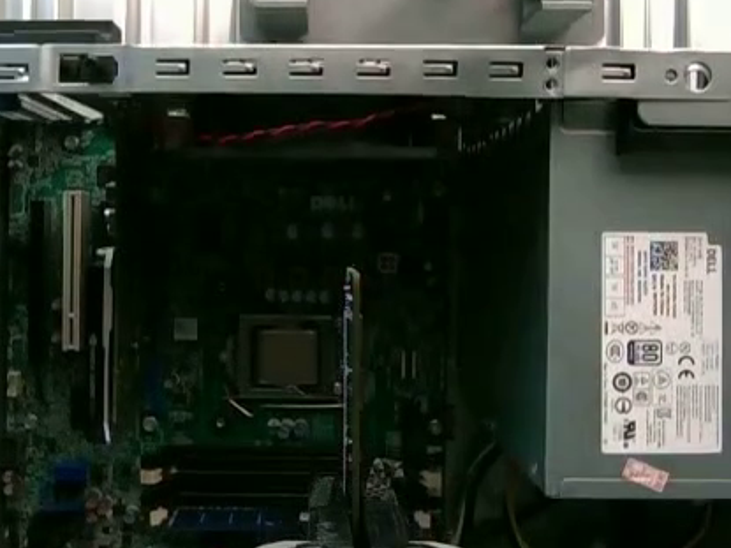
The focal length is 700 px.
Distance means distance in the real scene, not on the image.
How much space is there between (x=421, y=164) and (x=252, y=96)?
0.555 ft

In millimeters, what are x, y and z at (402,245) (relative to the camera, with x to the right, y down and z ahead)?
(20, -16, 388)

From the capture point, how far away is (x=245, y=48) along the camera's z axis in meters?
0.22

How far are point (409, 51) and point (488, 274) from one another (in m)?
0.14

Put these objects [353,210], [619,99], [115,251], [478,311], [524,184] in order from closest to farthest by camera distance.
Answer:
[619,99], [524,184], [115,251], [478,311], [353,210]

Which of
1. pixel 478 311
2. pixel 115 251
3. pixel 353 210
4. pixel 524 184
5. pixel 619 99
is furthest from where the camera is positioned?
pixel 353 210

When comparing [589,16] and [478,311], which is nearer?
[478,311]

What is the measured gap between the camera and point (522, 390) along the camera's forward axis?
28.1cm

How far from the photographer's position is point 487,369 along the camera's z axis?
1.124ft

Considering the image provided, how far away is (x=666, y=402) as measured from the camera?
256 mm

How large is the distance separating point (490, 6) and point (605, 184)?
0.614ft

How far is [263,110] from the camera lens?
238 mm

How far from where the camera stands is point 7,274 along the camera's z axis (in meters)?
0.37

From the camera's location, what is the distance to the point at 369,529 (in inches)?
5.24

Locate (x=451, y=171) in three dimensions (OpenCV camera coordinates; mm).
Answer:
(47, -57, 388)

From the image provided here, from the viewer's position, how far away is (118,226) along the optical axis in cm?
31.0

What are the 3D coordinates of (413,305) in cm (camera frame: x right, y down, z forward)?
(2.6, 1.7, 39.1)

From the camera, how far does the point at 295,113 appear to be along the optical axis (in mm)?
238

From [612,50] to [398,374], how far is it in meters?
0.21

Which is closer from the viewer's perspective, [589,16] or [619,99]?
[619,99]

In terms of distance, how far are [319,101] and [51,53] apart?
0.296 feet

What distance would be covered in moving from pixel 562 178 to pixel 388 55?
76mm

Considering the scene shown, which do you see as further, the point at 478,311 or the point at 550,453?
the point at 478,311
